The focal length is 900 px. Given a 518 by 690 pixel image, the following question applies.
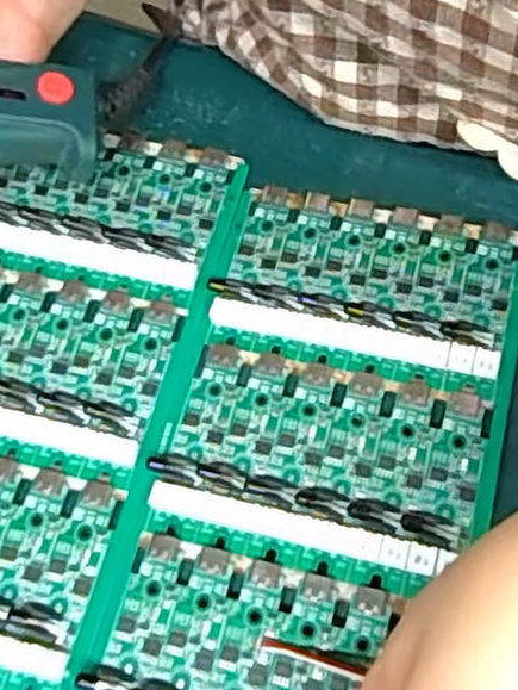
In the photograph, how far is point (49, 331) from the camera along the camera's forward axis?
1.030ft

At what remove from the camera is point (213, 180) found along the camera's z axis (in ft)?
1.079

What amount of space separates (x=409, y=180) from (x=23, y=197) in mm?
142

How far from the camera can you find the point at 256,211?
323 mm

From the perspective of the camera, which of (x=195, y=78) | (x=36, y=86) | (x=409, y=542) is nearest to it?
(x=409, y=542)

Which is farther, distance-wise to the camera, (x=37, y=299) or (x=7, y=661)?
(x=37, y=299)

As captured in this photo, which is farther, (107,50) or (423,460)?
(107,50)

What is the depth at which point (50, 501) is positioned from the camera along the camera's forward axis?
0.293 m

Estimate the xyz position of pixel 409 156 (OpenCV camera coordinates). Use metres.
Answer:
(0.055, -0.069, 0.321)

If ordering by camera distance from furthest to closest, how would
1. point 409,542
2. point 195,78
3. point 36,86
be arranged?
point 195,78
point 36,86
point 409,542

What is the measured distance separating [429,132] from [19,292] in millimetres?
153

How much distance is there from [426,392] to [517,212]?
0.076 m

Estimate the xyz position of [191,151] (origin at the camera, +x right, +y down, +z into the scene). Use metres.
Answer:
(-0.025, -0.073, 0.334)

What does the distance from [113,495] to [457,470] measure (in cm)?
10.8

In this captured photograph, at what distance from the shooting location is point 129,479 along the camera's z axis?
0.293 meters

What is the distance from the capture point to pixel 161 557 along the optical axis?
0.282m

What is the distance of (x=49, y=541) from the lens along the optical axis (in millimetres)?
289

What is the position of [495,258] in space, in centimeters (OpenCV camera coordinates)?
(8.1, -3.0, 30.1)

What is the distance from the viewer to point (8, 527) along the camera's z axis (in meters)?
0.292

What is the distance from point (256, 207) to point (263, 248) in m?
0.017

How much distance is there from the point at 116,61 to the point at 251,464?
174 millimetres

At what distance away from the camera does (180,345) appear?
0.307 meters
